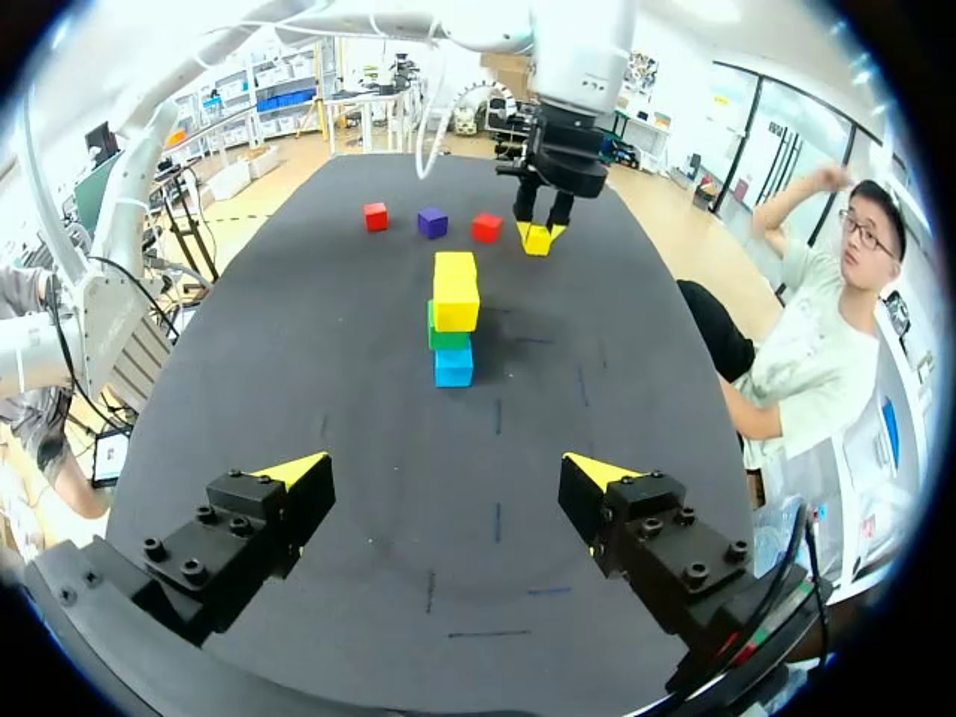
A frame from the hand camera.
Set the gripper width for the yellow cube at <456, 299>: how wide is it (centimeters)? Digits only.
3.0

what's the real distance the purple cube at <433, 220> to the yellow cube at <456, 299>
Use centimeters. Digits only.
22.3

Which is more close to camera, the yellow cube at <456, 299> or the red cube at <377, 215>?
yellow cube

